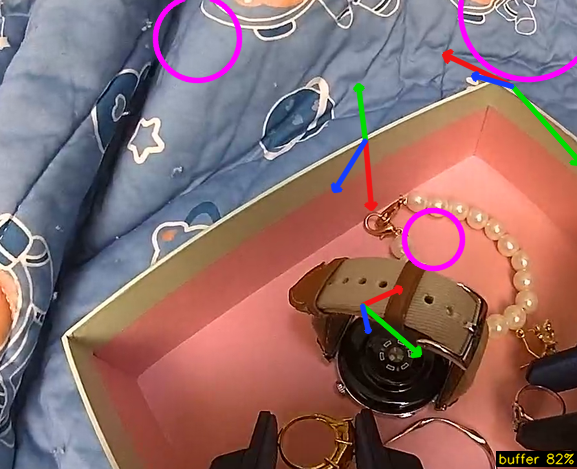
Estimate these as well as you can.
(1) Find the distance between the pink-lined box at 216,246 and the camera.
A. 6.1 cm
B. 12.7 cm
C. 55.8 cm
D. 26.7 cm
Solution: B. 12.7 cm
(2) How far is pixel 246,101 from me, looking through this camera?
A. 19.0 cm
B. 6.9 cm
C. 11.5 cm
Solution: A. 19.0 cm
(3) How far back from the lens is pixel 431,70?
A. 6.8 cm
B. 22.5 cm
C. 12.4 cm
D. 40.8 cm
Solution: B. 22.5 cm
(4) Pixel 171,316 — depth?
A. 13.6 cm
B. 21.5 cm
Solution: A. 13.6 cm
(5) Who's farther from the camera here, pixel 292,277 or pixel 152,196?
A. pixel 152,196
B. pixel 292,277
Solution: A. pixel 152,196
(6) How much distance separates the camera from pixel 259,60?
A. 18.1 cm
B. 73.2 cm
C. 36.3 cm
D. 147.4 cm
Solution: A. 18.1 cm
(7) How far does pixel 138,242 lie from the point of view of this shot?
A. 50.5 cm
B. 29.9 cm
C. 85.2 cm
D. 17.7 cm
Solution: D. 17.7 cm
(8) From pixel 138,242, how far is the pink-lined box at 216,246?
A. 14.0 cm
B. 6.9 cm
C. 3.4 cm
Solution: B. 6.9 cm
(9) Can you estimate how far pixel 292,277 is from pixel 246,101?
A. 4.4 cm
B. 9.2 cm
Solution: B. 9.2 cm
